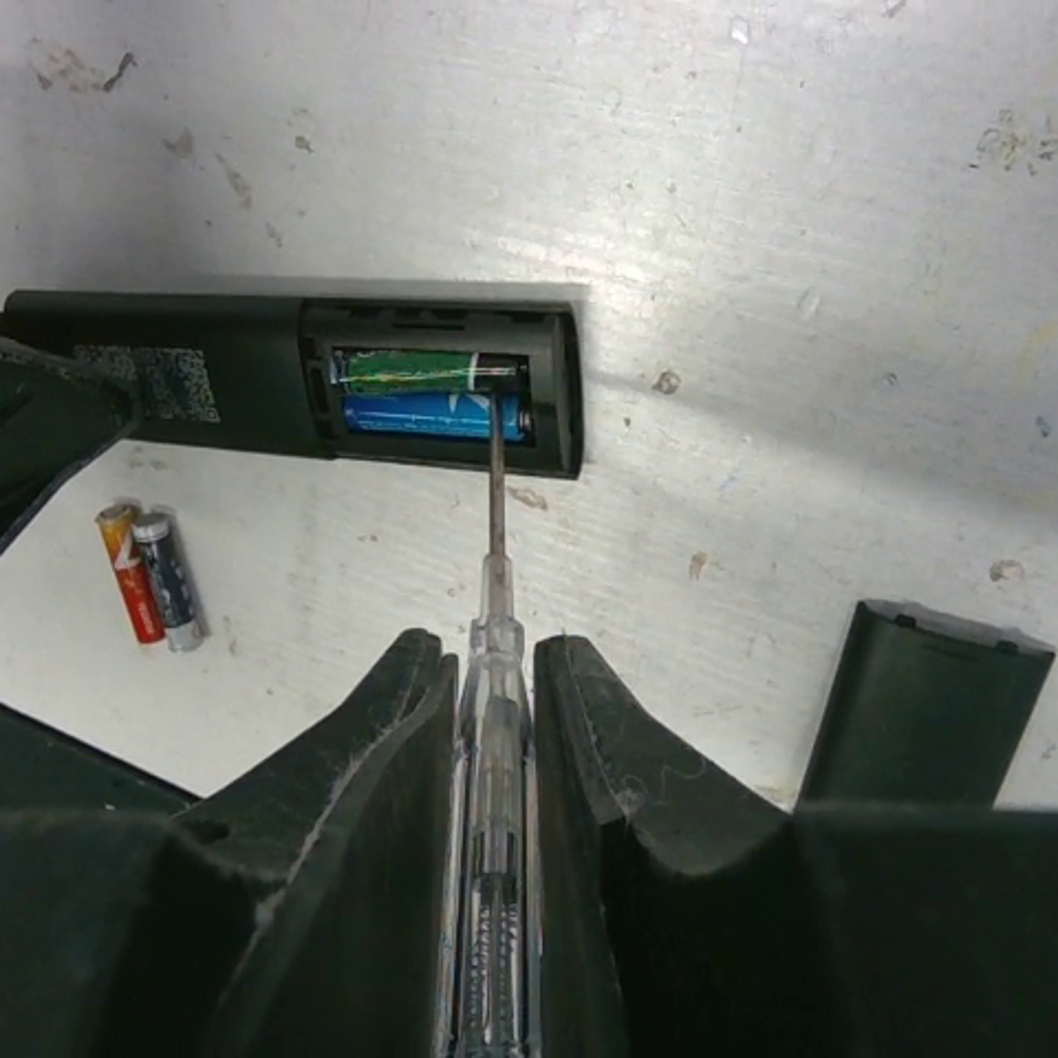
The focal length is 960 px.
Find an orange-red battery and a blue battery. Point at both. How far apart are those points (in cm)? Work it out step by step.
Orange-red battery: at (117, 516), depth ≈ 27.4 cm
Blue battery: at (378, 413), depth ≈ 21.7 cm
Difference in the image plane ≈ 8.6 cm
Depth difference = 27.4 - 21.7 = 5.7 cm
Straight-line distance = √(difference in the image plane² + depth difference²) = √(8.6² + 5.7²) = 10.3 cm
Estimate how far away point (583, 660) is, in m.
0.12
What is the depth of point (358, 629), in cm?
26.7
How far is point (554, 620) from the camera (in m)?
0.24
